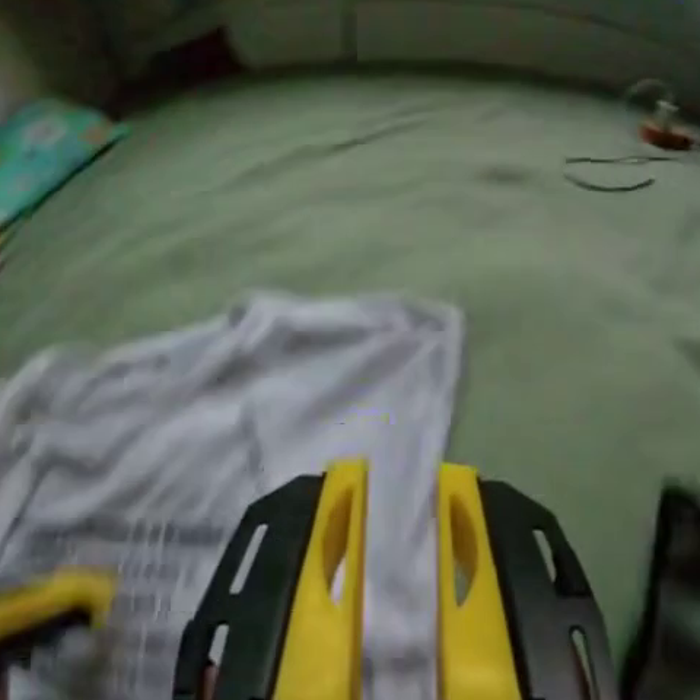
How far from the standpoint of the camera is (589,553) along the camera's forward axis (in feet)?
0.731

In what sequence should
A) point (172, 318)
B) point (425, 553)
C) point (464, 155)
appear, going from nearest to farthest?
point (425, 553), point (172, 318), point (464, 155)

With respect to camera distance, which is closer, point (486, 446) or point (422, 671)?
point (422, 671)

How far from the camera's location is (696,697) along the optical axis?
0.094 metres

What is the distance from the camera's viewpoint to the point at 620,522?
0.765 ft

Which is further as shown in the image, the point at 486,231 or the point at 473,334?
the point at 486,231

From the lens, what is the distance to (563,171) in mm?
613

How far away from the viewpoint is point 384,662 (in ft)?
0.619

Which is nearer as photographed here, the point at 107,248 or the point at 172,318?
the point at 172,318

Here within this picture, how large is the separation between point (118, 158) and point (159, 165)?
0.267 meters

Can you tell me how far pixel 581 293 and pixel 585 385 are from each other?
12.9 cm

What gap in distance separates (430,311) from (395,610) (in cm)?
25.6

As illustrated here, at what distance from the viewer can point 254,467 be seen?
31.0 centimetres

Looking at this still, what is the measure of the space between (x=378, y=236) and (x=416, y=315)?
0.173m

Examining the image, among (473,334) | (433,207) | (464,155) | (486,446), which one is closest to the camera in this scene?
(486,446)

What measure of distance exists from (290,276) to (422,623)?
0.379 metres

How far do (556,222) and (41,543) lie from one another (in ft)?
2.269

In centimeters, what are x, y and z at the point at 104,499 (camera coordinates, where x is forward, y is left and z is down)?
(31.8, 22.7, 11.7)

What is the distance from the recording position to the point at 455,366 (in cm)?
32.9

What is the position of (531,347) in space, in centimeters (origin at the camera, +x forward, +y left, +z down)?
(35.4, -16.4, -0.8)

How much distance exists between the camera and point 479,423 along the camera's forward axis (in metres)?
0.308

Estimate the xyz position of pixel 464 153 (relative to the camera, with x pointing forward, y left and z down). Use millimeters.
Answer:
(670, -182, -347)

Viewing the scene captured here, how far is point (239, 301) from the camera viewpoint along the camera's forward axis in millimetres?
452
